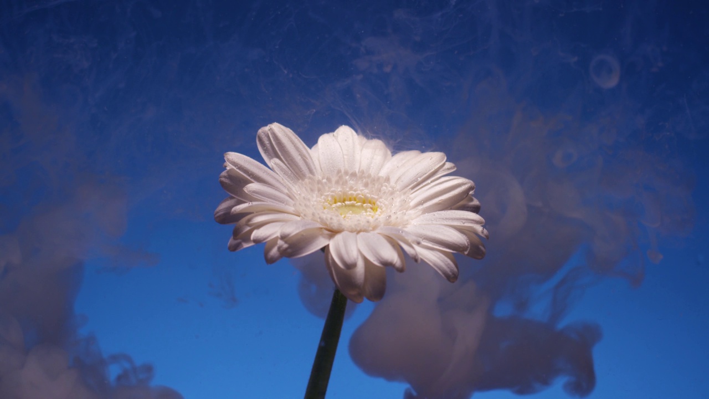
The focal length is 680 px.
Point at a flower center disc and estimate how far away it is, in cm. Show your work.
Position in the image: (352, 206)
Edge pixels: (325, 204), (378, 207)
Span in the image = √((378 - 325)² + (207 - 204)²) = 53 px
True span ≈ 2.0 cm
Distance from the camera = focal length × true span / span in the image = 680 × 2.0 / 53 = 25.7 cm
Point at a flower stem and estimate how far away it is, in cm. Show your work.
Position in the image: (326, 348)
Edge pixels: (313, 398), (339, 290)
Span in the image = √((339 - 313)² + (398 - 290)²) = 111 px
True span ≈ 3.8 cm
Distance from the camera = focal length × true span / span in the image = 680 × 3.8 / 111 = 23.3 cm
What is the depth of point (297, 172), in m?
0.261
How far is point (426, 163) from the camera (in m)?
0.265
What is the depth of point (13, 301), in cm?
36.2
